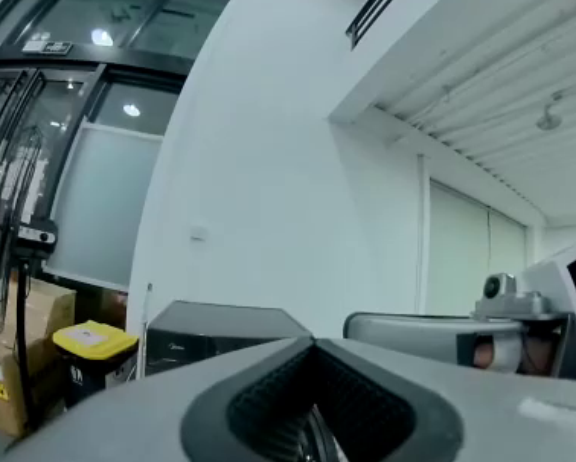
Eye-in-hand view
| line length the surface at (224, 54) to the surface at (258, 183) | 4 ft. |
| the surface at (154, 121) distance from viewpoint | 6 ft. |
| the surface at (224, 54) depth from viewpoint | 5 ft. |
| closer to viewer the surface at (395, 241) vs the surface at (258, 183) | The surface at (258, 183). |
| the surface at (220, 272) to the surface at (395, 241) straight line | 5 ft. |
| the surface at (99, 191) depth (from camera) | 5 ft. |
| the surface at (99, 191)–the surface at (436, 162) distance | 10 ft. |
